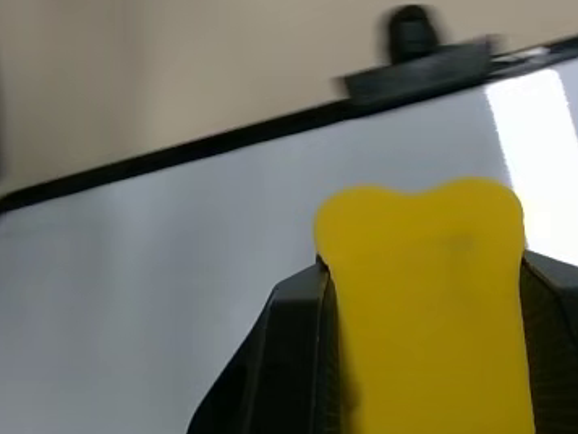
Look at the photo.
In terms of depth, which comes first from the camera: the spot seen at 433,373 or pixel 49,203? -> The spot seen at 433,373.
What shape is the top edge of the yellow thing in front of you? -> It has two rounded bumps with a shallow dip between them.
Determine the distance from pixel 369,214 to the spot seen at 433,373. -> About 2.6 centimeters.
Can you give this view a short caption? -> Yellow object between black gripper fingers
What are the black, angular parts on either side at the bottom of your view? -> Gripper fingers
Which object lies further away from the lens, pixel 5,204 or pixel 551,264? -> Pixel 5,204.
